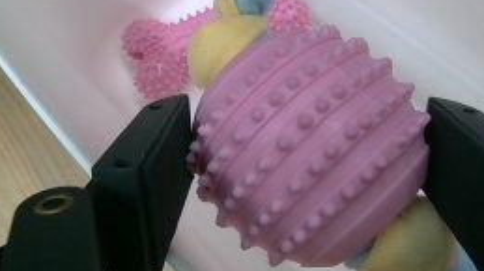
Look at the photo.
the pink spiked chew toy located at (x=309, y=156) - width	0.051 m
